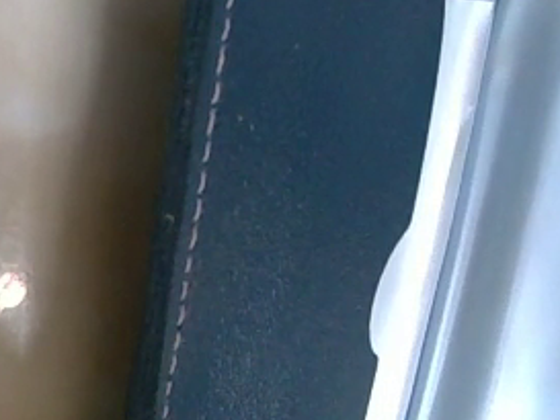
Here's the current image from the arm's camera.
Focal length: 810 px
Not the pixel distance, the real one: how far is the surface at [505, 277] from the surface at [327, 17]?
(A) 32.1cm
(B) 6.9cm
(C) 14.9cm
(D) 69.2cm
(B) 6.9cm
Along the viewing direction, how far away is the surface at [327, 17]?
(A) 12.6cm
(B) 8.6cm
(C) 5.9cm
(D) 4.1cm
(B) 8.6cm
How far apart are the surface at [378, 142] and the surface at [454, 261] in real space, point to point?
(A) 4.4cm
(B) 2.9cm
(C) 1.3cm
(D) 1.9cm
(A) 4.4cm
